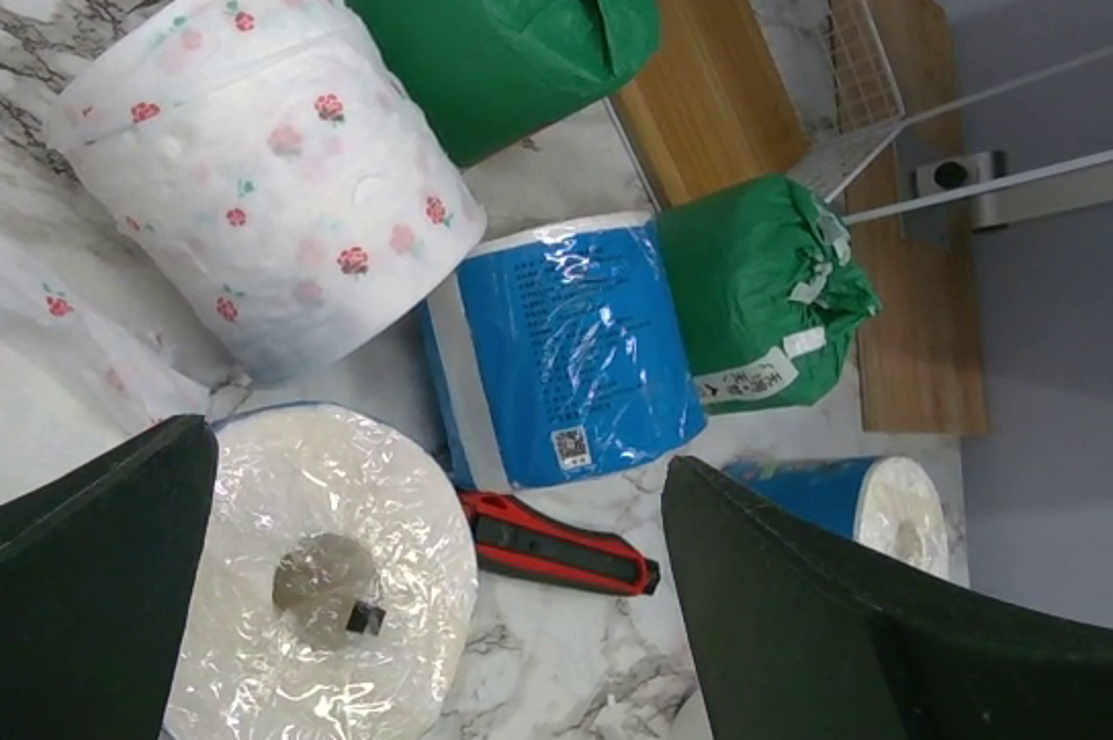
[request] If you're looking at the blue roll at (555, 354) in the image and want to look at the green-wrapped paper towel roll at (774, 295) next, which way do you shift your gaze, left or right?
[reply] right
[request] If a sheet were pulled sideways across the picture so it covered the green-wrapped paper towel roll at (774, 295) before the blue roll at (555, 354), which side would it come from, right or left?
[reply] right
